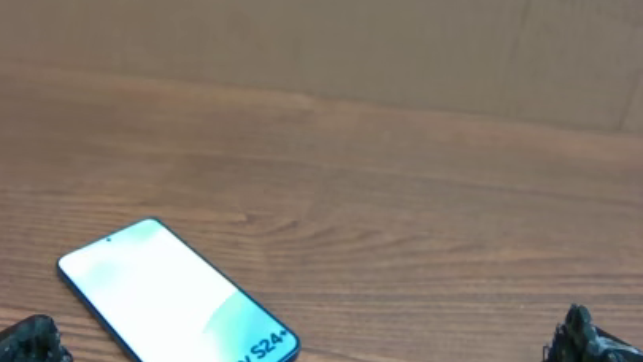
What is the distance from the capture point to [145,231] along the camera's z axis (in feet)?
1.194

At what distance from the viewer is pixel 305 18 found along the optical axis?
22.50 inches

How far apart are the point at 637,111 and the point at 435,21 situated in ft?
0.869

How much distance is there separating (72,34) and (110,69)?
5.8 cm

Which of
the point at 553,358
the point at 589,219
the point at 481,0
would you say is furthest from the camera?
the point at 481,0

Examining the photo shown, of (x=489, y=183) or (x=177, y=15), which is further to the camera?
(x=177, y=15)

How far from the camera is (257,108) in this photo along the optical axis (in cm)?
57.6

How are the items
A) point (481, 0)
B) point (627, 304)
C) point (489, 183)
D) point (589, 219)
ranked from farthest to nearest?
1. point (481, 0)
2. point (489, 183)
3. point (589, 219)
4. point (627, 304)

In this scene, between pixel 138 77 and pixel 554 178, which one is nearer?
pixel 554 178

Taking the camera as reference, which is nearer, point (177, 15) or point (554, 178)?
point (554, 178)

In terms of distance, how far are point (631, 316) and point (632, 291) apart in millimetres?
29

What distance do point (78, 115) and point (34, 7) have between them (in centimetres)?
17.2

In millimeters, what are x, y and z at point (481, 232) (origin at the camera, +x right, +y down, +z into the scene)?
(129, 41, 418)

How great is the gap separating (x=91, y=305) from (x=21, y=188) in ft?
0.540

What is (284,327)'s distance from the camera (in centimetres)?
30.5

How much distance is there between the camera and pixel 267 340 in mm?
296

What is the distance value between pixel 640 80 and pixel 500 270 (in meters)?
0.357

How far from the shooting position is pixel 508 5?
0.550 metres

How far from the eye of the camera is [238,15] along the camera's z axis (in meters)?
0.574

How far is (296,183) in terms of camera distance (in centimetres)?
45.3

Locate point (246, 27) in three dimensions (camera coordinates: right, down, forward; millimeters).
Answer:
(-85, -175, 581)

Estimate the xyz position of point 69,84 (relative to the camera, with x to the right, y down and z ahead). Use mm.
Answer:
(-292, -111, 587)

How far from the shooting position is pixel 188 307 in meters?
0.310
